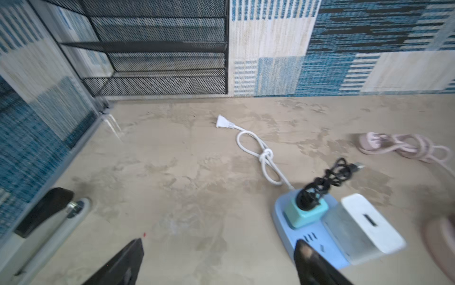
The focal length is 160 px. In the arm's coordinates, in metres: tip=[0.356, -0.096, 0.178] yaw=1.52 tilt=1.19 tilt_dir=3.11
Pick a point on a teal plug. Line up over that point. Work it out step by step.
Teal plug: pixel (306, 214)
Going straight down, the gripper lands at: (221, 263)
Error right in the image ≈ 0.107 m
Error up in the image ≈ 0.039 m
Image right, in the arm's axes = (cos(yaw), sin(yaw)) = (cos(1.52), sin(1.52)) = (0.051, 0.999)
Image up, in the arm's axes = (-sin(yaw), cos(yaw)) = (-0.999, 0.051)
Move = error right × image right + error up × image up = 0.107 × (0.051, 0.999) + 0.039 × (-0.999, 0.051) = (-0.034, 0.109) m
Goal = tip + move = (0.356, -0.096) + (-0.034, 0.109) = (0.322, 0.013) m
Length of the move = √((-0.034)² + 0.109²) = 0.114 m
Already lined up (within 0.02 m)? 0.114 ≥ 0.02, so no
